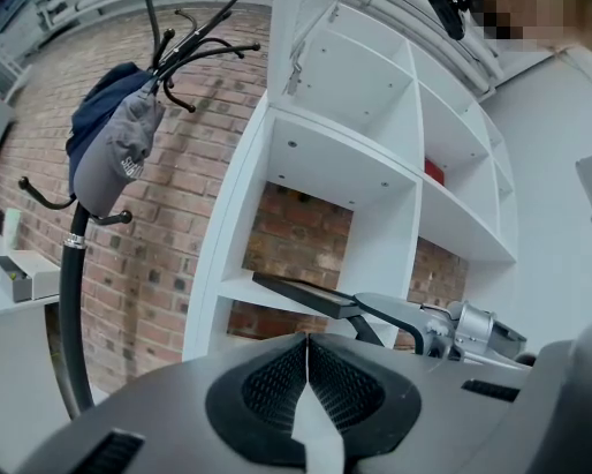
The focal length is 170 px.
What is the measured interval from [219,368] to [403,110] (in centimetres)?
57.9

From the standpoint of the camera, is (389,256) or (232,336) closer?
(389,256)

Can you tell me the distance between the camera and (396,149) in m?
0.36

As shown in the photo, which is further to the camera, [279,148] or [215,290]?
[279,148]

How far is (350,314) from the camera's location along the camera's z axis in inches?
6.87

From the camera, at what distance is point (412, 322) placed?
5.18 inches

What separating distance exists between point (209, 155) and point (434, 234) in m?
0.81

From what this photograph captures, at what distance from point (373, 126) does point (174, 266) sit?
775 millimetres

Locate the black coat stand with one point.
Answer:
[74,294]

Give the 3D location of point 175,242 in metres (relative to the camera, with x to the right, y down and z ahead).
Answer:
(-0.361, 0.012, 0.468)

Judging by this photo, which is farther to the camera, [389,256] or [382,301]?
[389,256]

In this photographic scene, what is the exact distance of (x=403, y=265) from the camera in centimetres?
25.5

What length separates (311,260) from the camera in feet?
1.79

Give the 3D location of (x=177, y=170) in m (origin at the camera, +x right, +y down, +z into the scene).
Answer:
(-0.377, -0.219, 0.490)

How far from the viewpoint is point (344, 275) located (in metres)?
0.44

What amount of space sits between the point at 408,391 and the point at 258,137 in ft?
0.90

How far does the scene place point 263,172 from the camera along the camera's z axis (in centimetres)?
31.7

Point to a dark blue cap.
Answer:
(92,108)

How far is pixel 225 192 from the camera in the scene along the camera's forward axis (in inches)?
7.95
